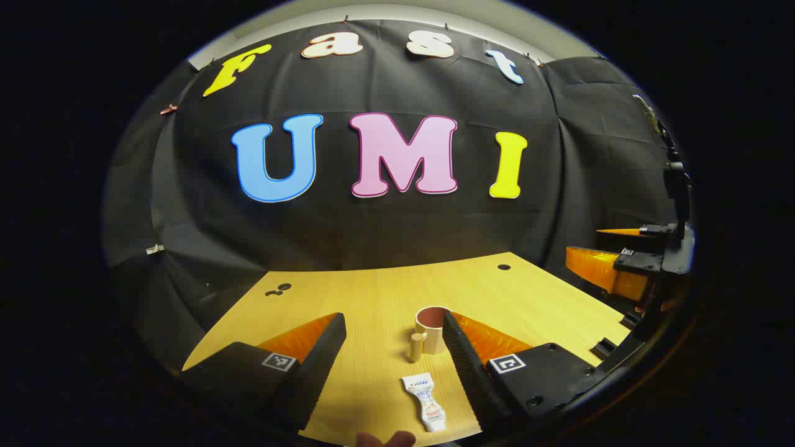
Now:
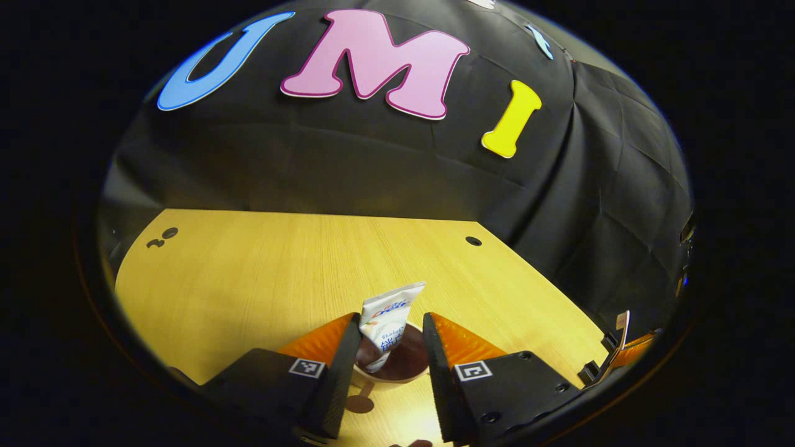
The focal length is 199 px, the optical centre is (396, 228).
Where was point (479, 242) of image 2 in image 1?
[508, 267]
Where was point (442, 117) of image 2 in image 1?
[455, 188]
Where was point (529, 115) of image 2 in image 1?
[520, 156]
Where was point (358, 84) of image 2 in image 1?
[396, 182]
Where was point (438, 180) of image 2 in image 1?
[467, 230]
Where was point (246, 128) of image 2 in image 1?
[332, 218]
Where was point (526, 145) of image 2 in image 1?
[528, 180]
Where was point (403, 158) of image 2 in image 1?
[439, 221]
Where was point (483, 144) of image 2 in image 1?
[492, 195]
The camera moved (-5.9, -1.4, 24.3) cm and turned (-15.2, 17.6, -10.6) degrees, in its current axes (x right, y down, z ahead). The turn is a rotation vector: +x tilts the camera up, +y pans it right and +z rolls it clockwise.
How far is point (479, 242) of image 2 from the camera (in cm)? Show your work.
Same point in image 1: (508, 267)
Lens distortion: too large to triangulate
Estimated depth ≈ 57.1 cm
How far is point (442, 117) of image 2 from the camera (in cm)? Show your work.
Same point in image 1: (455, 188)
Lens distortion: too large to triangulate
Estimated depth ≈ 39.3 cm
